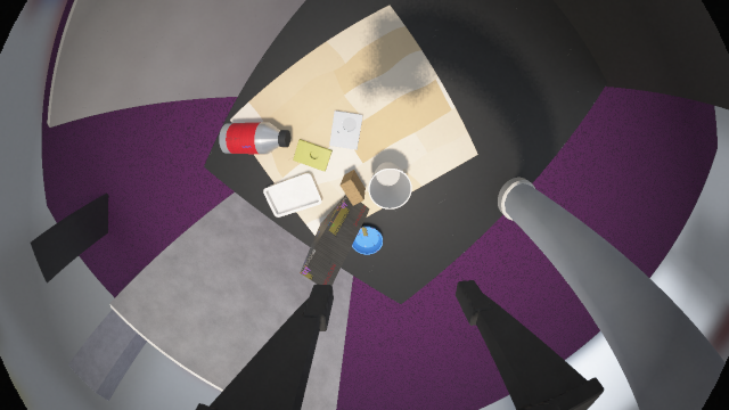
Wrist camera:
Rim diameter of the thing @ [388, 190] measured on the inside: 2.5 inches
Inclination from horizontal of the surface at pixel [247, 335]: 90 deg
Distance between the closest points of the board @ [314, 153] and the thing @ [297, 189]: 0.5 inches
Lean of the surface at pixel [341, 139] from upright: 90 deg
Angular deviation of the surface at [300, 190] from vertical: 90 deg
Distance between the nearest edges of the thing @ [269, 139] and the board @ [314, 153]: 0.6 inches
